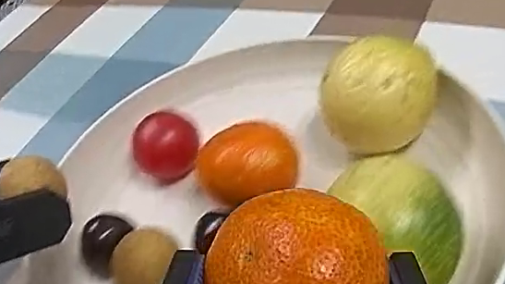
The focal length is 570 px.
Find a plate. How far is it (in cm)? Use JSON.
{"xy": [269, 82], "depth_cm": 30.2}
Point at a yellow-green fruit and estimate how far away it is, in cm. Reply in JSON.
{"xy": [377, 95], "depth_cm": 22.9}
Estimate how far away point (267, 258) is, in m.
0.109
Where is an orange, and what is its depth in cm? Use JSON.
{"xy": [294, 262], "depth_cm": 10.8}
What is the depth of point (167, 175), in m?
0.262
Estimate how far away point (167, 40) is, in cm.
38.5
